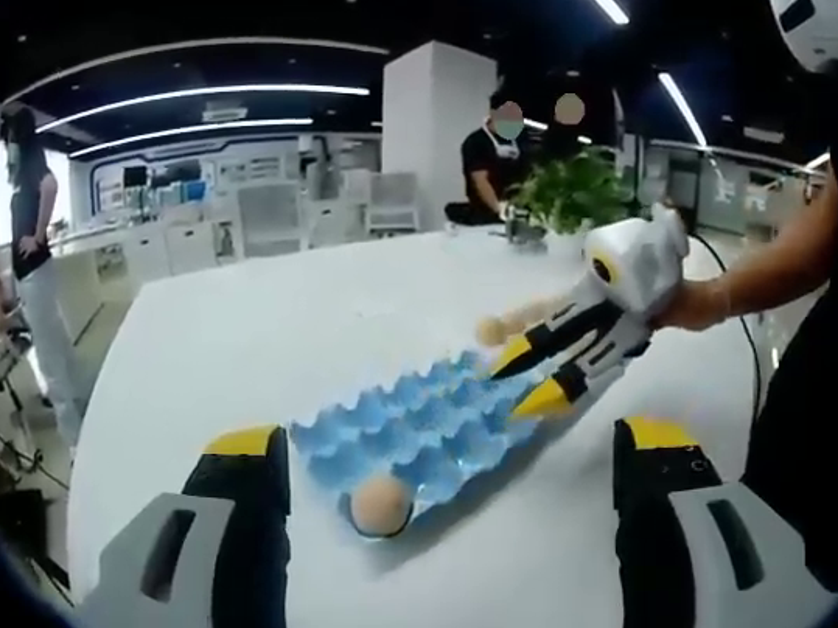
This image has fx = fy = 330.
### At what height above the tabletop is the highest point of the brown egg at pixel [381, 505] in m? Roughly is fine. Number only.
0.05

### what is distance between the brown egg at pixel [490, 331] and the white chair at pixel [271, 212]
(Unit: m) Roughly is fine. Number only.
1.88

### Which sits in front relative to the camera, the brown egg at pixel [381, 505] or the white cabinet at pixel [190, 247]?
brown egg

